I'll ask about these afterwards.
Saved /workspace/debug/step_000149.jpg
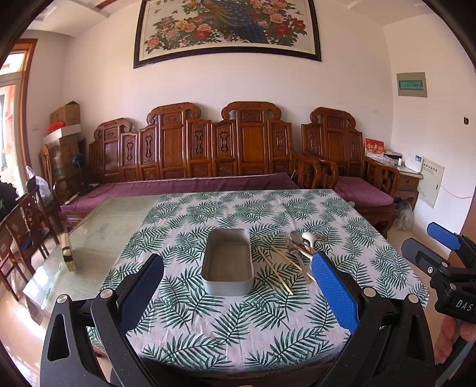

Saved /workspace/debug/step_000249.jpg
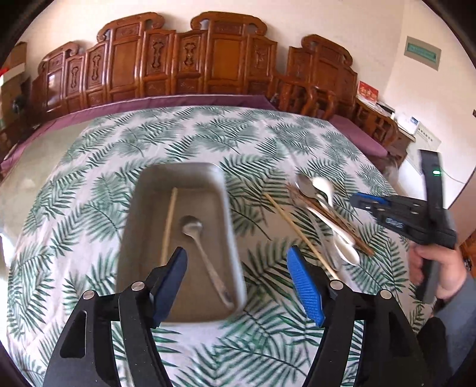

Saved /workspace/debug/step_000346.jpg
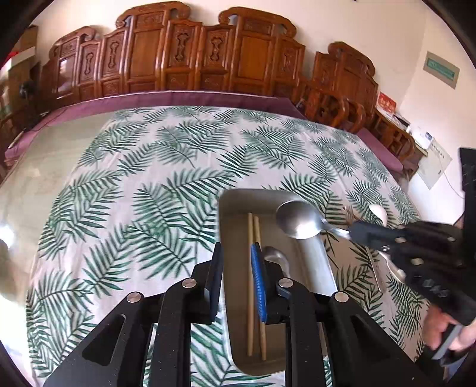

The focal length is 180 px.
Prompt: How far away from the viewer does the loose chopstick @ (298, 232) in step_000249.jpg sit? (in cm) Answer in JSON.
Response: {"result_cm": 27}

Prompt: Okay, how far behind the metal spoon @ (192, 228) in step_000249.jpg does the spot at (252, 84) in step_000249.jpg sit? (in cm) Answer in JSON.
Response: {"result_cm": 84}

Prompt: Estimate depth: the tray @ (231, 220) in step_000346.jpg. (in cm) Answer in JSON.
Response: {"result_cm": 26}

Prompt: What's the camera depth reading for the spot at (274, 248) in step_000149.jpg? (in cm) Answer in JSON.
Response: {"result_cm": 55}

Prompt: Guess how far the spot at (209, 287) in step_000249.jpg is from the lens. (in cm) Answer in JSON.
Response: {"result_cm": 20}

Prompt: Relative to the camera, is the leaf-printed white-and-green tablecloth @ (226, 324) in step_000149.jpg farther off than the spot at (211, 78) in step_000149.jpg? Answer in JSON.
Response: {"result": false}

